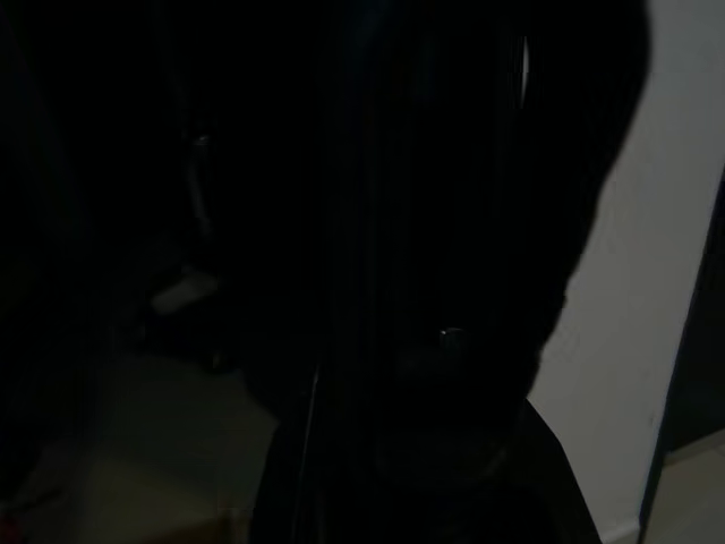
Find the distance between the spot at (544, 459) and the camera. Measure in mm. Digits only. 73
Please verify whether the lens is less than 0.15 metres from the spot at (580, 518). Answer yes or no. yes
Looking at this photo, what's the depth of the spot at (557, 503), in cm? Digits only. 6.8
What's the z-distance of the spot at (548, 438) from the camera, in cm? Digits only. 8.1
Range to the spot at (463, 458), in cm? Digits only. 7.0
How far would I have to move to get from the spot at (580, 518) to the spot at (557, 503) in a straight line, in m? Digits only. 0.006
